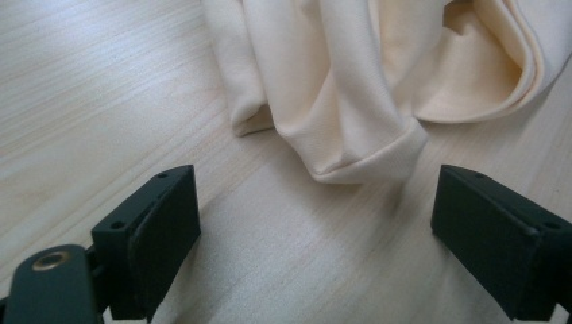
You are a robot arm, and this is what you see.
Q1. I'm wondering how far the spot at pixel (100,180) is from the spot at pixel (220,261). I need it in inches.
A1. I get 2.3 inches.

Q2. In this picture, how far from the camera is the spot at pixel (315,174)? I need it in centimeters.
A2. I'd say 9.6 centimeters.

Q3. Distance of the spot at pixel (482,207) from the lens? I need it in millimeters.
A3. It's roughly 70 millimeters from the lens.

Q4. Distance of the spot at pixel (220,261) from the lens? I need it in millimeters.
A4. Close to 92 millimeters.

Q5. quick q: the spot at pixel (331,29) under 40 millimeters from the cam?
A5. Nope

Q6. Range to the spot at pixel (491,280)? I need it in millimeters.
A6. The camera is 67 millimeters from the spot at pixel (491,280).

